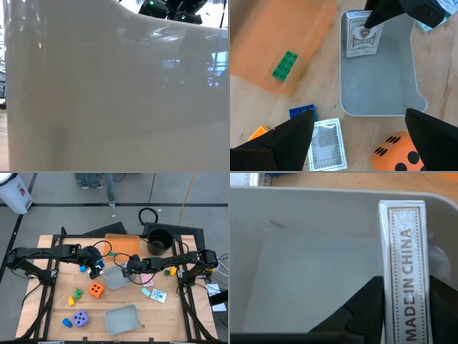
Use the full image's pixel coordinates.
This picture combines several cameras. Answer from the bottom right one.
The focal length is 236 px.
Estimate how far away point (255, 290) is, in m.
0.219
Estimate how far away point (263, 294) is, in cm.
21.8
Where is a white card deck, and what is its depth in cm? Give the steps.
Pixel: (405, 269)
Endpoints: (384, 288), (428, 285)
Apparent size = sqrt((428 - 384)**2 + (288 - 285)**2) = 44 px
Actual size ~ 1.8 cm
Depth = focal length * actual size / apparent size = 236 * 1.8 / 44 = 9.7 cm
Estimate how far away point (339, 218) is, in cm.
17.4
